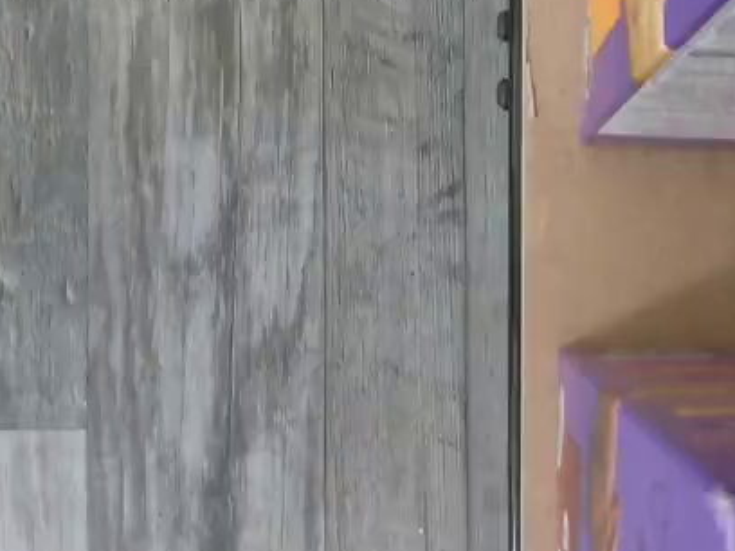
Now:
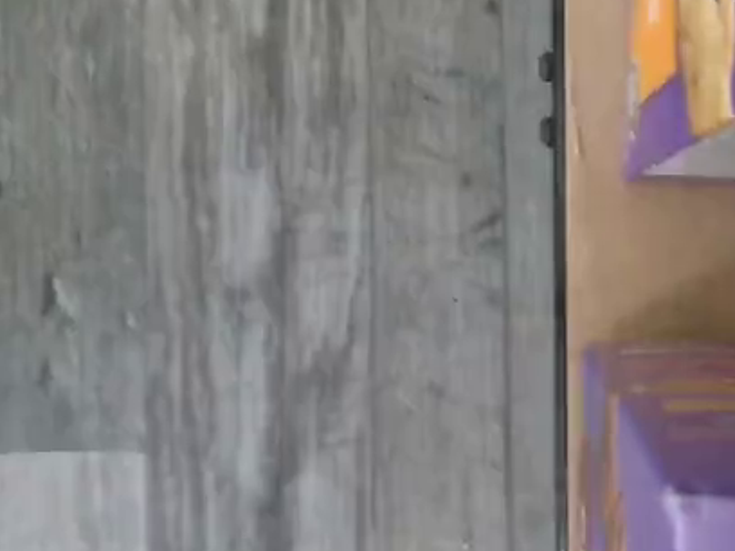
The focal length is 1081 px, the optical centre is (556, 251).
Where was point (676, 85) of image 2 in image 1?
[620, 29]
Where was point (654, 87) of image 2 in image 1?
[604, 36]
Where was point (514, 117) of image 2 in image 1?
[475, 84]
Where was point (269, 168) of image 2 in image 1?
[217, 134]
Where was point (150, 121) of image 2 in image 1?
[93, 84]
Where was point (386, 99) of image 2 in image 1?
[341, 64]
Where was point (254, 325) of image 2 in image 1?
[201, 298]
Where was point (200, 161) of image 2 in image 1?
[145, 126]
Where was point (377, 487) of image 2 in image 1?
[329, 468]
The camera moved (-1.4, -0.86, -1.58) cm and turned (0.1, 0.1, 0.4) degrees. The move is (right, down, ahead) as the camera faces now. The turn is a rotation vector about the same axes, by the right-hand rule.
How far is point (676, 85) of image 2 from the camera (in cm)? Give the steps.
Same point in image 1: (620, 29)
Lens distortion: small
Corrected for the turn = (620, 29) rotated by (-0.1, -0.1, -0.4) degrees = (617, 31)
Shift in x = 617 - 676 = -59 px
Pixels from centre = 617 - 556 = 61 px
Depth = (focal length · move right - pixels from centre · move ahead) / shift = (1081 · (-1.4) - 61 · (-1.58)) / (-59) = (-1513.4 - (-96.38)) / (-59) = -1417.02 / (-59) = 24.0 cm
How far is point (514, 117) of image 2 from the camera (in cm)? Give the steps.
Same point in image 1: (475, 84)
Lens distortion: small
Corrected for the turn = (475, 84) rotated by (-0.1, -0.1, -0.4) degrees = (472, 86)
Shift in x = 472 - 514 = -42 px
Pixels from centre = 472 - 556 = -84 px
Depth = (focal length · move right - pixels from centre · move ahead) / shift = (1081 · (-1.4) - (-84) · (-1.58)) / (-42) = (-1513.4 - 132.72) / (-42) = -1646.12 / (-42) = 39.2 cm
